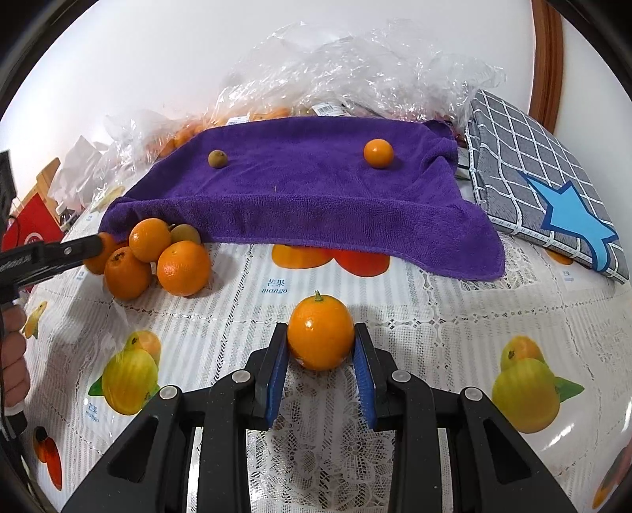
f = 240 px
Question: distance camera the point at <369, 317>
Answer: 0.133 m

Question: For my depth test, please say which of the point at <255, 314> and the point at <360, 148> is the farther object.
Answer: the point at <360, 148>

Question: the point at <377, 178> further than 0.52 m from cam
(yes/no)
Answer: no

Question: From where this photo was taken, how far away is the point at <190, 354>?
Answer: 0.124 m

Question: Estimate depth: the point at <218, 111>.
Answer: 0.357 m

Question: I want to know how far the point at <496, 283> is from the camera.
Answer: 0.136 m

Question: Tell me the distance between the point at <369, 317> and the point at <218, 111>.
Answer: 0.448 m

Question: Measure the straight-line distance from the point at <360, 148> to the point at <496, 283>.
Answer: 0.218 m

